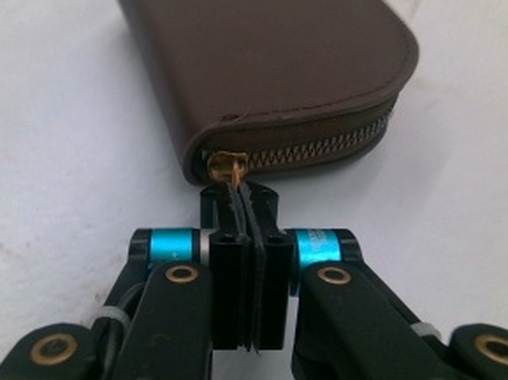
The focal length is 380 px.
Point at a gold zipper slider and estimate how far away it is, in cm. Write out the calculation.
Position in the image: (225, 162)
Endpoints: (208, 169), (246, 169)
Size in pixels = 246 - 208 = 38 px
True size ≈ 1.0 cm
Distance from the camera = focal length * true size / size in pixels = 380 * 1.0 / 38 = 10.0 cm
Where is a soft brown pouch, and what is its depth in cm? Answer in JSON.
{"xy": [280, 74], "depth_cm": 10.4}
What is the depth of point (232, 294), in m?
0.082
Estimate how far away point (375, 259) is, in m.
0.119
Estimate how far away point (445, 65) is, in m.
0.164
